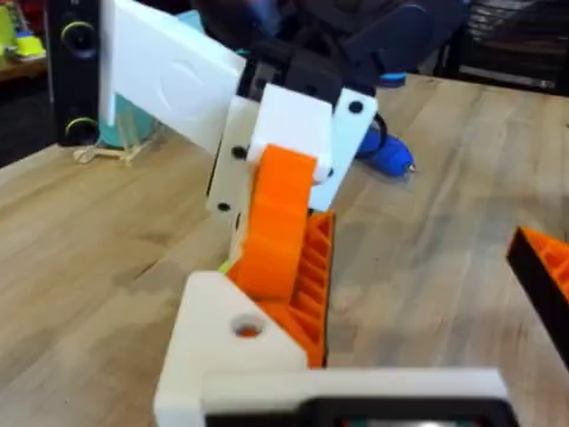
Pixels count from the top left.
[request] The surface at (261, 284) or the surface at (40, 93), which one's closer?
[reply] the surface at (261, 284)
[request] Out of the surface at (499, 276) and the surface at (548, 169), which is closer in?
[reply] the surface at (499, 276)
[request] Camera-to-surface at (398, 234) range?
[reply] 0.466 m
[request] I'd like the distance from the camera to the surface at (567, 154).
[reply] 0.613 m
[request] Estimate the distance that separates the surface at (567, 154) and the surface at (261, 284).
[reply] 0.651 m
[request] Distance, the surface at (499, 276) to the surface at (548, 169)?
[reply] 0.265 m
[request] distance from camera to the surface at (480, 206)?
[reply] 0.507 m
